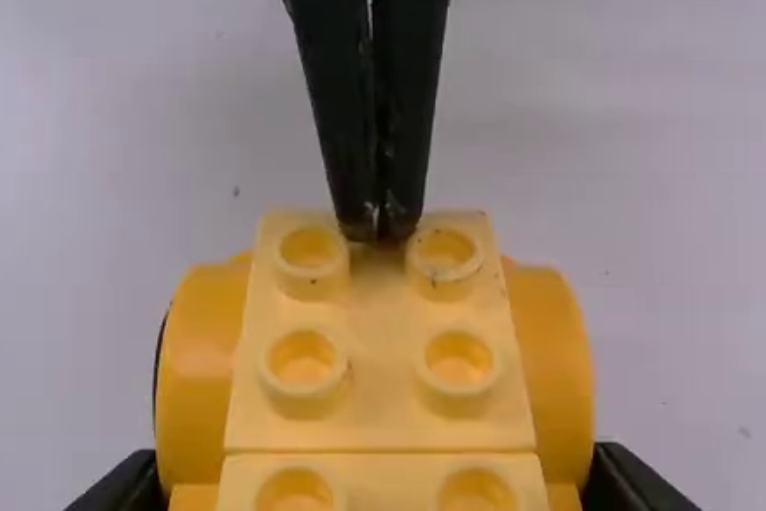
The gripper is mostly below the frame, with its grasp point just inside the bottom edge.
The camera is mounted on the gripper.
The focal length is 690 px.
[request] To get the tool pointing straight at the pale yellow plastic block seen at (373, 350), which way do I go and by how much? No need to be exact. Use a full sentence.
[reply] In the plane at right angles to the fingers, the tool must move to align with the pale yellow plastic block seen at (373, 350) by 2 millimeters to the left and 24 millimeters up.
